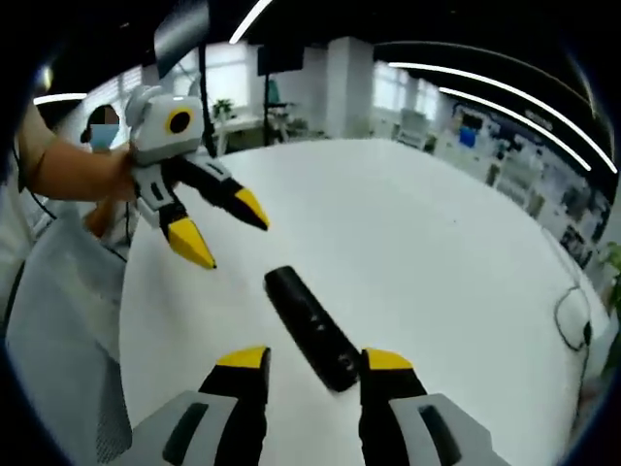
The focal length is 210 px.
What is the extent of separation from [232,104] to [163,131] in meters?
2.925

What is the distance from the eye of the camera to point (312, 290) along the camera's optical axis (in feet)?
0.767

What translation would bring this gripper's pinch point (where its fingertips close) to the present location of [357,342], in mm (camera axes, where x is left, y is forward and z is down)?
(-34, 58, 38)

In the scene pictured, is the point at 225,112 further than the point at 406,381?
Yes

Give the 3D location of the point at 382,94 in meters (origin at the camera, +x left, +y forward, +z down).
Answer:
(-1.351, 2.946, -2.938)

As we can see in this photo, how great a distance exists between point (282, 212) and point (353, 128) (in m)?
3.806

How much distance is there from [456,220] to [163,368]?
0.555m

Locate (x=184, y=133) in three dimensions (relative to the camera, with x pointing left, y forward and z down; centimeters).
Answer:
(12.6, 15.1, -11.4)

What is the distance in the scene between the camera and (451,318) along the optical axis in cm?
19.9

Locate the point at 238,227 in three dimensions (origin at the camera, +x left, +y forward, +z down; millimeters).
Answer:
(121, 322, -34)

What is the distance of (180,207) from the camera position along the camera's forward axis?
15.0 cm

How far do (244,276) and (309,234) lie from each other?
0.118 m

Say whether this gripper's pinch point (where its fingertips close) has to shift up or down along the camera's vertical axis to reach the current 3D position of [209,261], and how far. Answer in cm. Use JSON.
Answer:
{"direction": "up", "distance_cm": 4.5}

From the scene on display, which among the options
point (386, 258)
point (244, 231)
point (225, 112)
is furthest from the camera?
point (225, 112)

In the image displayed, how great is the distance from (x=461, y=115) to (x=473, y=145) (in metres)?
1.514

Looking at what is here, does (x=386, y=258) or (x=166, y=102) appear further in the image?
(x=386, y=258)

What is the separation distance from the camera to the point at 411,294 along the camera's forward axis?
0.754 ft

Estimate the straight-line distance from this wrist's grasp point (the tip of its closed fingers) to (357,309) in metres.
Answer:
0.097

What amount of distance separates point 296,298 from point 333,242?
121mm

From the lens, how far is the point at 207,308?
0.206 m

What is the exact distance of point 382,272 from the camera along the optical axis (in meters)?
0.257

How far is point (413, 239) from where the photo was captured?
1.026ft

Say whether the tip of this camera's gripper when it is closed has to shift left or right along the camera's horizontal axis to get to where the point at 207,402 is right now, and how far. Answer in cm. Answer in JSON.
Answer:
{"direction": "left", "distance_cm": 4.8}

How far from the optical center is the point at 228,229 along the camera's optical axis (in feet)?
1.043

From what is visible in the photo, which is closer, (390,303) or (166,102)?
(166,102)

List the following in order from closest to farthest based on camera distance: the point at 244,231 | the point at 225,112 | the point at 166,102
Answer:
1. the point at 166,102
2. the point at 244,231
3. the point at 225,112

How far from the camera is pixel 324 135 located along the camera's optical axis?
3582mm
